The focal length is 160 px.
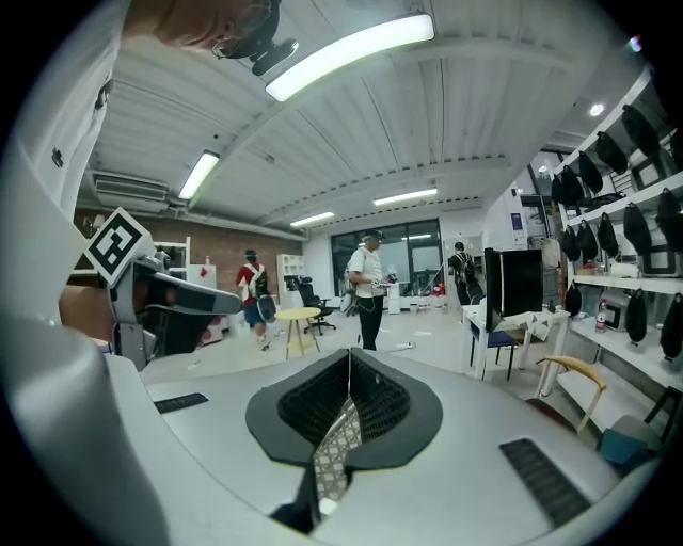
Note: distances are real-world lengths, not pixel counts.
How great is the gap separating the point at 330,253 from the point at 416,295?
2.974m

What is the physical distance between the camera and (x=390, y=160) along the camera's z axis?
2199 mm

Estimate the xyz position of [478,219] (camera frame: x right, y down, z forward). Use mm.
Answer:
(3390, -1358, 3366)

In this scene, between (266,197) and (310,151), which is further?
(266,197)

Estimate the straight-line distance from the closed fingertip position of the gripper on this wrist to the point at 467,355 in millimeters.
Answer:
2082

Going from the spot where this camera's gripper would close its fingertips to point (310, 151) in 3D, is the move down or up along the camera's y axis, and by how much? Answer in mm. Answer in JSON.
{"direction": "up", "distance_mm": 1744}

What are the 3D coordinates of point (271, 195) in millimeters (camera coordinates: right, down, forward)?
(-1585, -1591, 2997)

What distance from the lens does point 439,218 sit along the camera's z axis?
12.819 feet

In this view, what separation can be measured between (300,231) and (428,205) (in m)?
4.080

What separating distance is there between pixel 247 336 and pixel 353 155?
12.722 feet

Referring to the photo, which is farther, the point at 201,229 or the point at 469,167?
the point at 201,229

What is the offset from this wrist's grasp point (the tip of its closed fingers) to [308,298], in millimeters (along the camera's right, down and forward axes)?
(-799, 504, 3185)

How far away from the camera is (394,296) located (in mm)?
4156

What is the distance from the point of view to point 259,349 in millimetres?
2359

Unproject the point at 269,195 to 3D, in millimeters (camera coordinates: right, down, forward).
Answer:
(-1620, -1582, 2970)

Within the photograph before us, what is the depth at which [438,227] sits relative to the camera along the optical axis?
4.048 metres

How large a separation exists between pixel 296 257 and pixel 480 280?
526.9cm

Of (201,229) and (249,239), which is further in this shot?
(249,239)

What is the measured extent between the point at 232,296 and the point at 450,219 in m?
4.799

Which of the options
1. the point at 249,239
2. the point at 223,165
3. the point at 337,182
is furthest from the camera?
the point at 249,239

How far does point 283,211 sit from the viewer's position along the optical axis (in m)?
3.654

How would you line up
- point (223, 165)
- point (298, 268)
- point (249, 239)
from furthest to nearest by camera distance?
point (298, 268) > point (249, 239) > point (223, 165)

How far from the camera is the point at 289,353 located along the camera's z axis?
221.2cm

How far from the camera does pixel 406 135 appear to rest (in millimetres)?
1657

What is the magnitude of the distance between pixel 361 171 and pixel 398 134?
0.941 metres

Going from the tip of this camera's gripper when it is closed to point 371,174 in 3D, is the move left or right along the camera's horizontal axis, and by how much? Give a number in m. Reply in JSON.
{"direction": "right", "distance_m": 0.442}

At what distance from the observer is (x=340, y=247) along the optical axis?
5162 mm
